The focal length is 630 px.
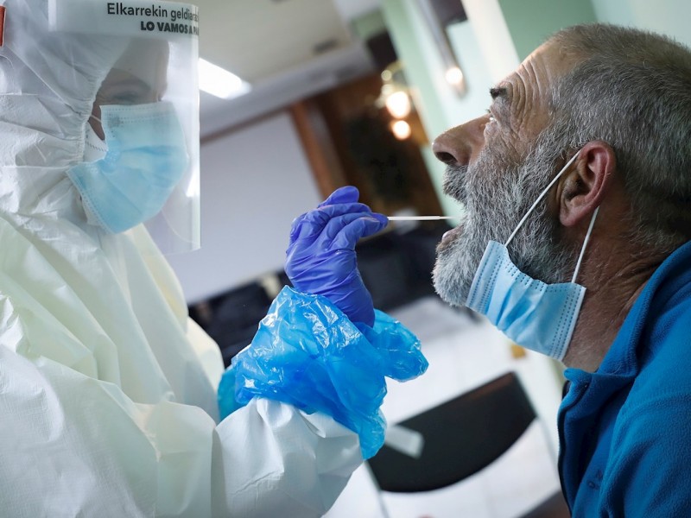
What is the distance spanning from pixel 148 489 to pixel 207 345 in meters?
0.69

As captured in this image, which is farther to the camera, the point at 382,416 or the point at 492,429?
the point at 492,429

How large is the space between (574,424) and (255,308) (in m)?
5.68

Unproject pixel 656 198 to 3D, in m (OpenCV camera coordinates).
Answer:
(0.50, -0.10, 1.01)

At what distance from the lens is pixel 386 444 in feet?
7.57

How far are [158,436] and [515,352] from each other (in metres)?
3.64

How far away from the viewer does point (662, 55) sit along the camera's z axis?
3.31ft

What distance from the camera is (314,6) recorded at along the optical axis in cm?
518

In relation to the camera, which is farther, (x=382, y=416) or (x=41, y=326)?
(x=382, y=416)

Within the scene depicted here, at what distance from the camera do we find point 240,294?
8.38 m

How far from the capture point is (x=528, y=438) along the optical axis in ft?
11.6

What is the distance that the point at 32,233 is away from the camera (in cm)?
118

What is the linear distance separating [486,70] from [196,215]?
118cm

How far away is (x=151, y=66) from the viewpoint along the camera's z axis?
1.31m

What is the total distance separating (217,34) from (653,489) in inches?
184

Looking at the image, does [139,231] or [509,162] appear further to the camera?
[139,231]

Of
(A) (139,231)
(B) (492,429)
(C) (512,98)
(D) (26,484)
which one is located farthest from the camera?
(B) (492,429)

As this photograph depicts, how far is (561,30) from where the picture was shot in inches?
44.2

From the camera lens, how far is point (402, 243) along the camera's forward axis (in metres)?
7.35

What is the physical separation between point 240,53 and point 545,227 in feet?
16.7

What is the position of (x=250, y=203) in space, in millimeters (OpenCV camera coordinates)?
(-1316, -775, 8773)

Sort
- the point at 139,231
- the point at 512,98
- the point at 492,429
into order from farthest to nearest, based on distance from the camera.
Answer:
the point at 492,429
the point at 139,231
the point at 512,98

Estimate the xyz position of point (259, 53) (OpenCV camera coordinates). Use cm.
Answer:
(-82, -195, 600)
